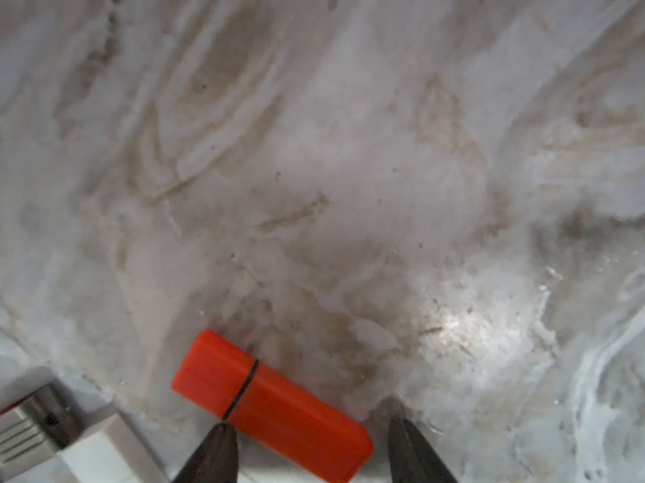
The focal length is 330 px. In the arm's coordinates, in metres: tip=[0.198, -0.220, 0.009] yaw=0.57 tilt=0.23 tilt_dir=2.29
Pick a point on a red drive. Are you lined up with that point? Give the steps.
Red drive: pixel (20, 434)
Where the gripper would land: (315, 437)
Gap right in the picture ≈ -0.080 m
Gap up in the picture ≈ 0.005 m
Picture right, in the arm's axes = (cos(yaw), sin(yaw)) = (cos(0.57), sin(0.57)) = (0.842, 0.540)
Picture up, in the arm's axes = (-sin(yaw), cos(yaw)) = (-0.540, 0.842)
Move = gap right · picture right + gap up · picture up = -0.080 · (0.842, 0.540) + 0.005 · (-0.540, 0.842) = (-0.070, -0.039) m
Goal = tip + move = (0.198, -0.220) + (-0.070, -0.039) = (0.128, -0.259) m
Length of the move = √((-0.070)² + (-0.039)²) = 0.080 m
Lined up (within 0.02 m)? 0.080 ≥ 0.02, so no
